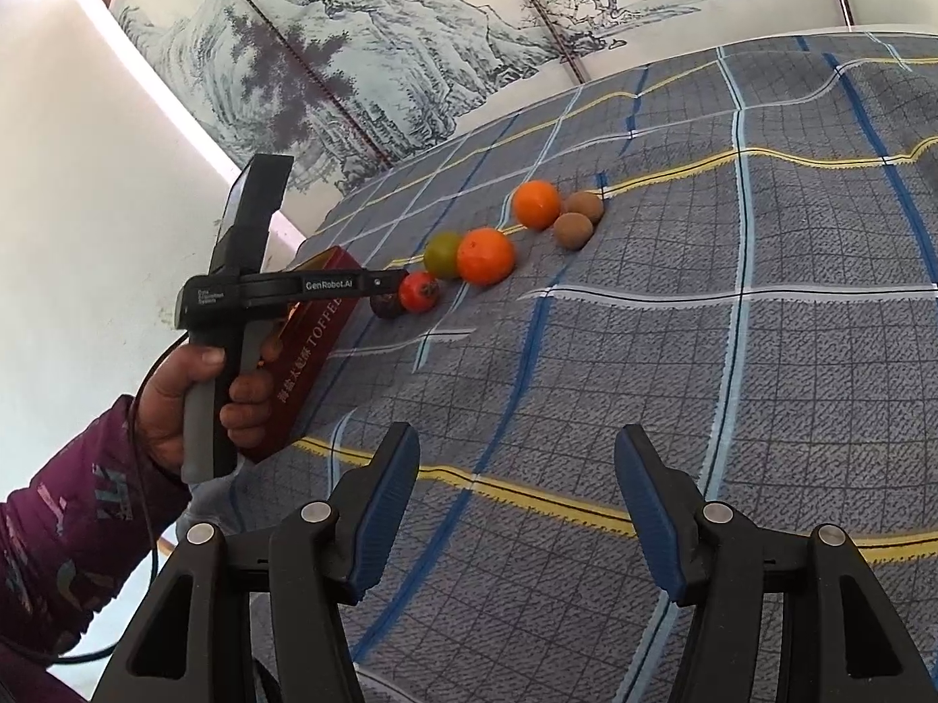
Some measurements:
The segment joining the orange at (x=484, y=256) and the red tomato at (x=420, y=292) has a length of 0.061 m.
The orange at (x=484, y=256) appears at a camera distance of 0.271 m.
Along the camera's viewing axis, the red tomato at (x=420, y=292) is 0.300 m out.
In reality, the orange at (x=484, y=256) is 0.040 m wide.
